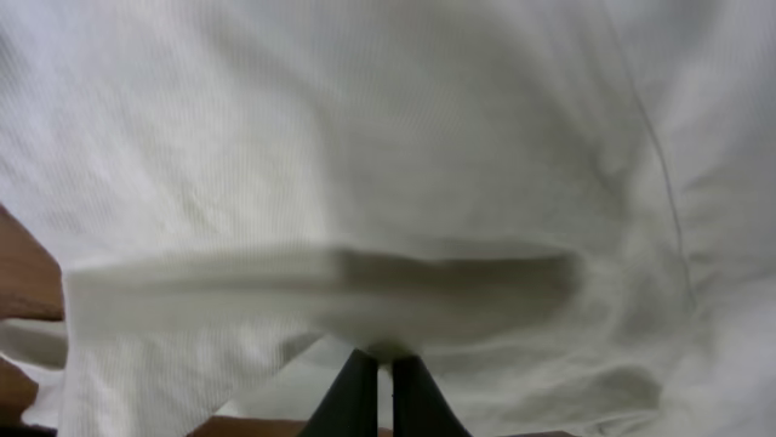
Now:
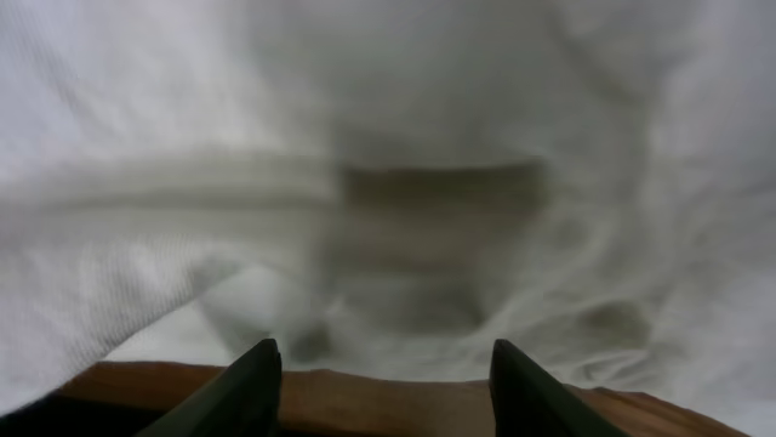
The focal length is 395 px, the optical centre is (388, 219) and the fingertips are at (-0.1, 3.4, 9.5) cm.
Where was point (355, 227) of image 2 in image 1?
[411, 307]
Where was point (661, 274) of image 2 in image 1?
[672, 343]
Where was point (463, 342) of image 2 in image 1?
[493, 402]
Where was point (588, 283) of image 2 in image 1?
[606, 350]
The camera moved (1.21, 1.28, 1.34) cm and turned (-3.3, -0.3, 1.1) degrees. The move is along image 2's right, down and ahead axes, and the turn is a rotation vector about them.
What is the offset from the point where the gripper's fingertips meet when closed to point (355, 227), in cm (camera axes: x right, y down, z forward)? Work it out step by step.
Same point in image 1: (411, 307)
Lens distortion: small
With the camera's turn undone = (411, 307) rotated by (3.3, 0.3, -1.1) degrees = (414, 283)
Parallax in x = 414 - 355 = 59 px
Pixels from centre = 414 - 388 = 26 px
Depth = (focal length * move right - pixels from centre * move ahead) / parallax = (395 * 1.21 - 26 * 1.34) / 59 = (477.95 - 34.84) / 59 = 443.11 / 59 = 7.5 cm
Right of the camera = (x - centre x) * depth / focal length = (355 - 388) * 7.5 / 395 = -0.6 cm
Down from the camera = (y - centre y) * depth / focal length = (227 - 219) * 7.5 / 395 = 0.2 cm
From the fingertips = (right, down, depth) - fingertips = (-0.6, 0.2, 7.5) - (-0.1, 3.4, 9.5) = (-0.5, -3.2, -2.0) cm
Would the fingertips close on that exact spot? no
